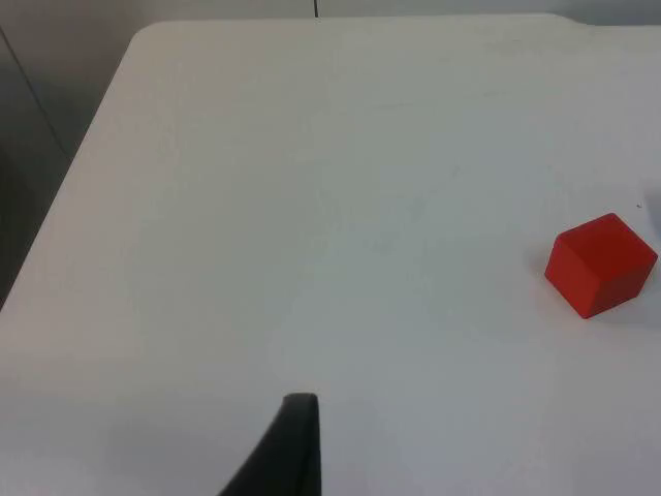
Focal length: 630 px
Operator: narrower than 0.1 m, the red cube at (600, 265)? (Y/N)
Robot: Y.
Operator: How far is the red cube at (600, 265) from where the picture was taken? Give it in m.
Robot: 0.44
